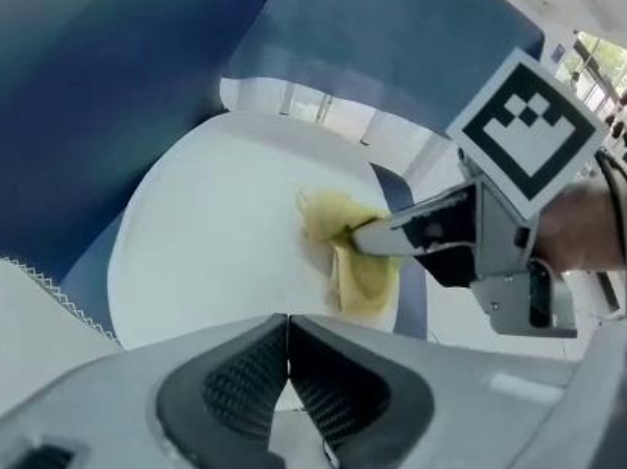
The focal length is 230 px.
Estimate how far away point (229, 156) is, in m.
0.293
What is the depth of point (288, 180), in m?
0.288
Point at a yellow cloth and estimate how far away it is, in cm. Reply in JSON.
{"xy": [362, 280], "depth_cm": 20.1}
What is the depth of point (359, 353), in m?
0.068
